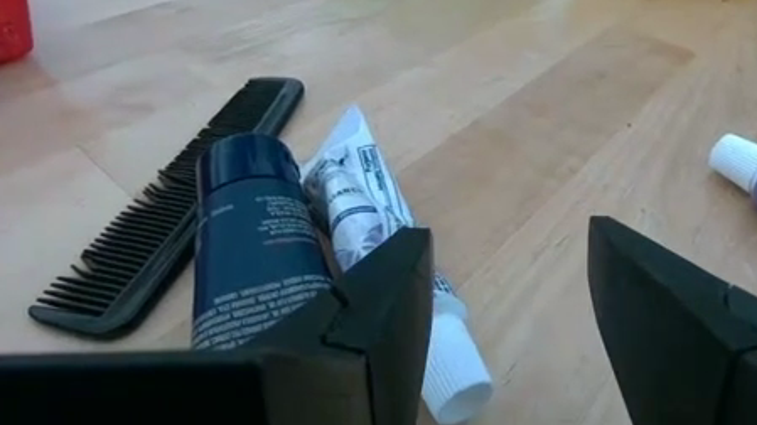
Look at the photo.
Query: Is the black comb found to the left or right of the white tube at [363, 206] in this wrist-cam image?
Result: left
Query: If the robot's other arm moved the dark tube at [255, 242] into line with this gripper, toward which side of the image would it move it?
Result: right
